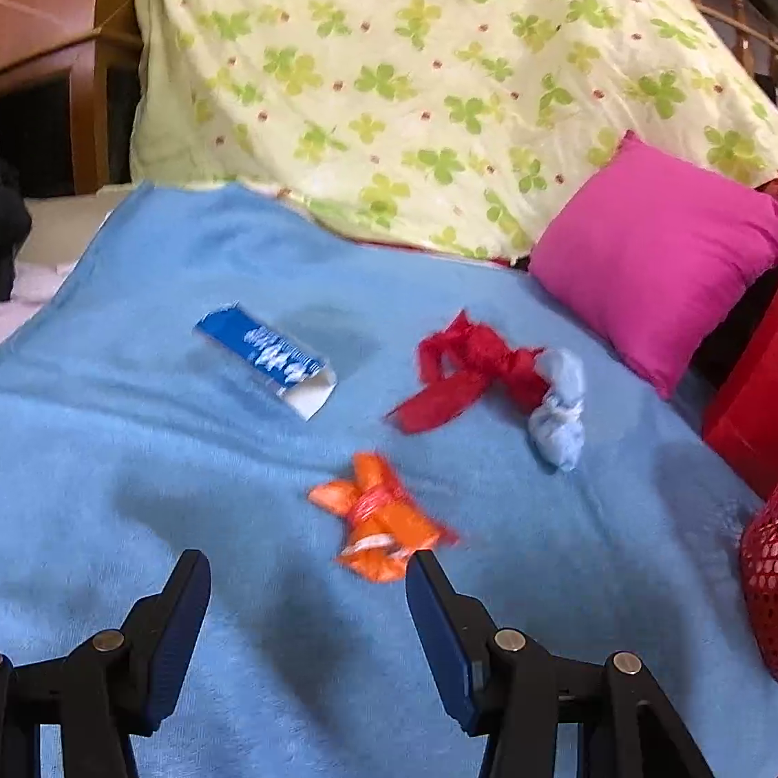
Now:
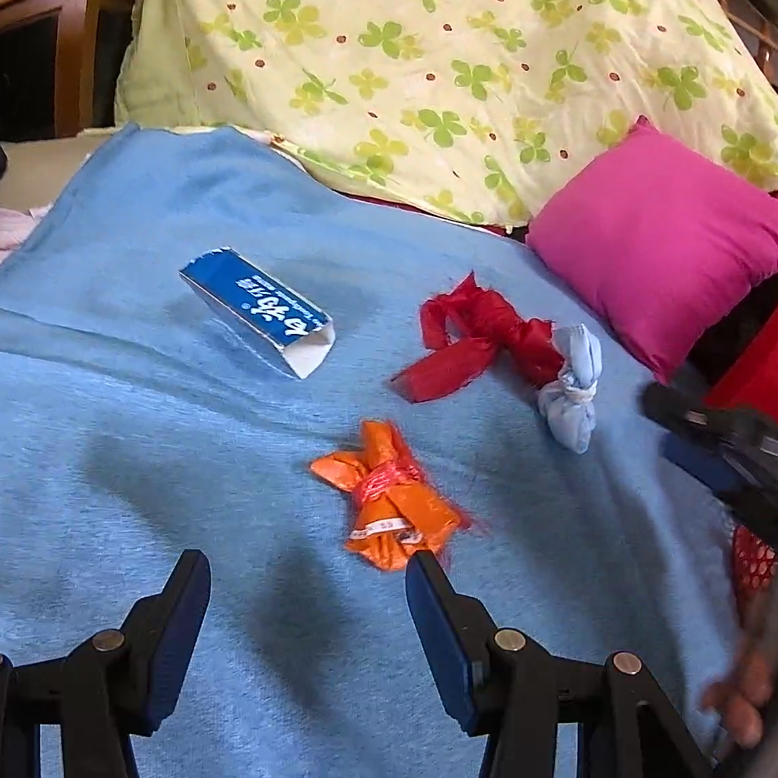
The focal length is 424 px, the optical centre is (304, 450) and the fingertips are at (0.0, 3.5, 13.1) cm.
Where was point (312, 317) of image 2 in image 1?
[311, 362]
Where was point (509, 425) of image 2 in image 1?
[498, 450]
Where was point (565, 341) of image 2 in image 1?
[548, 366]
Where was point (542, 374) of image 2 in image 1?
[531, 400]
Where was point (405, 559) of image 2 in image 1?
[394, 570]
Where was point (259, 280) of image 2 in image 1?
[264, 331]
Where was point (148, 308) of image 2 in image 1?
[167, 359]
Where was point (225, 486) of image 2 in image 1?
[235, 513]
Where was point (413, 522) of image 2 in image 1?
[399, 538]
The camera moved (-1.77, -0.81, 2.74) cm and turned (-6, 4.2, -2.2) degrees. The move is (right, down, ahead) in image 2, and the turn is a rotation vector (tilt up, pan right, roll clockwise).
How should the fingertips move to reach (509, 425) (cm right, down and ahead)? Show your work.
In image 1: (498, 450)
Lens distortion: large, but it mostly cancels out here
Corrected for the turn = (498, 450) rotated by (6, -4.2, 2.2) degrees = (463, 413)
Parallax in x = 463 - 509 = -46 px
Pixels from centre = 463 - 304 = 159 px
Depth = (focal length * move right - pixels from centre * move ahead) / parallax = (424 * (-1.77) - 159 * 2.74) / (-46) = (-750.48 - 435.66) / (-46) = -1186.14 / (-46) = 25.8 cm
Right of the camera ~ 13.6 cm
Down from the camera ~ -1.6 cm
Offset = (right, down, depth) - fingertips = (13.6, -1.6, 25.8) - (0.0, 3.5, 13.1) = (13.6, -5.1, 12.7) cm
Between the fingers? no
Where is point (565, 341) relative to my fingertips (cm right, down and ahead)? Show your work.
In image 1: (548, 366)
Lens distortion: too large to triangulate
Depth ~ 22.6 cm
Right of the camera ~ 16.6 cm
Down from the camera ~ -6.9 cm
Offset = (right, down, depth) - fingertips = (16.6, -6.9, 22.6) - (0.0, 3.5, 13.1) = (16.6, -10.4, 9.5) cm
Between the fingers? no
